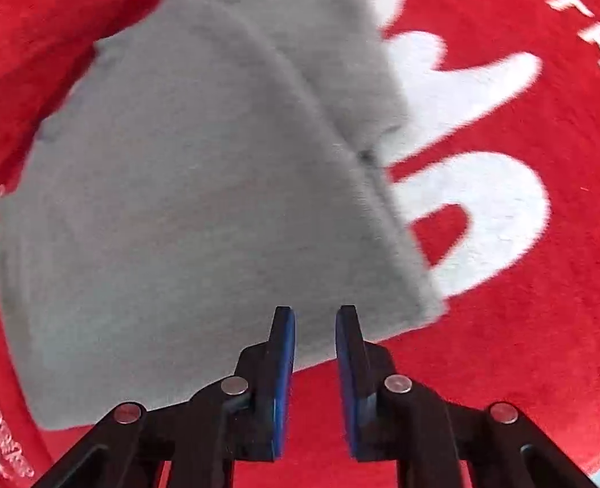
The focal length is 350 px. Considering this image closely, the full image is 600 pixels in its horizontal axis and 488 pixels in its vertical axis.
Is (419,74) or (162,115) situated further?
(162,115)

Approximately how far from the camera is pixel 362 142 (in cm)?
16.8

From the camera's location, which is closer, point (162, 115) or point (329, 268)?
point (329, 268)

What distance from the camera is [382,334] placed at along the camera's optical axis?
16.3cm

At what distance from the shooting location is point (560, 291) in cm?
14.0

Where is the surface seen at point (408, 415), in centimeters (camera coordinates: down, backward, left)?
(3.7, -6.7, -2.3)

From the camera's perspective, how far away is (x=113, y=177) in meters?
0.24

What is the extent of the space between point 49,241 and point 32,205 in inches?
2.76

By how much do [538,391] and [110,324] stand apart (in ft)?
0.92

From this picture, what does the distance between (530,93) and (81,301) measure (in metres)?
0.34

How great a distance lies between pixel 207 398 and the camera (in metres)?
0.07

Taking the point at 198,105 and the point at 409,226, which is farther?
the point at 198,105

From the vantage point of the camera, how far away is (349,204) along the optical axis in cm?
16.9

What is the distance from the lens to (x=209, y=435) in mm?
63

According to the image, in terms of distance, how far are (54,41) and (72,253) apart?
0.19m

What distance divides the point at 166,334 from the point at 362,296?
4.96 inches

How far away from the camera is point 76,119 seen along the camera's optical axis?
0.900 ft

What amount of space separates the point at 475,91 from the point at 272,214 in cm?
12.6

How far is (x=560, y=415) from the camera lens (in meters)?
0.14

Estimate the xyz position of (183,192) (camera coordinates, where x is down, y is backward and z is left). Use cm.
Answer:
(-3.1, -20.8, 7.2)

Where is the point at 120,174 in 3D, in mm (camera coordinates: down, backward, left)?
(-50, -235, 134)
